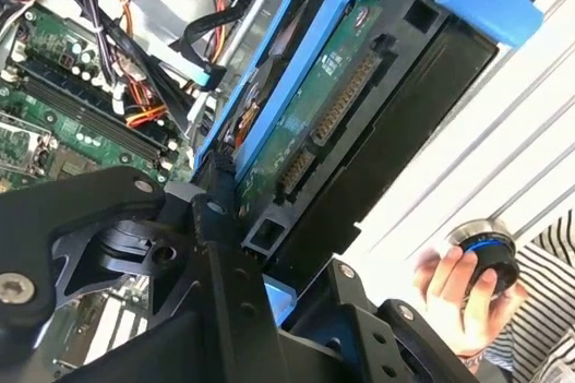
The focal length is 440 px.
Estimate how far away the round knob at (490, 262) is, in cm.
43.4
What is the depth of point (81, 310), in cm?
46.5
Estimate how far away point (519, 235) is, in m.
0.462
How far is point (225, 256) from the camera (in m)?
0.093
